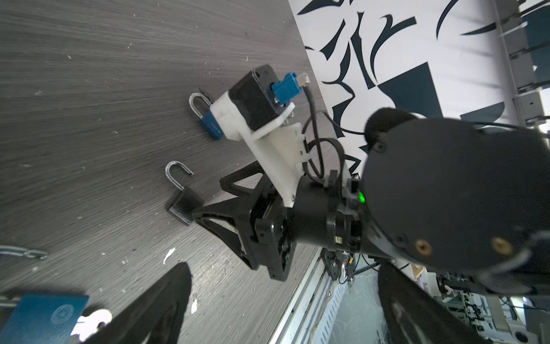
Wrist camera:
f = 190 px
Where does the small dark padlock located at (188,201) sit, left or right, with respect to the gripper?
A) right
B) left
B)
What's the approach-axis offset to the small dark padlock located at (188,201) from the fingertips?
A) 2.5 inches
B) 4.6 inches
B)
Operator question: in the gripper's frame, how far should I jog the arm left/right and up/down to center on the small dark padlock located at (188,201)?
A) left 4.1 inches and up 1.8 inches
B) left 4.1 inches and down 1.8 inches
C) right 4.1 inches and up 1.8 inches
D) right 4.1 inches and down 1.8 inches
B)
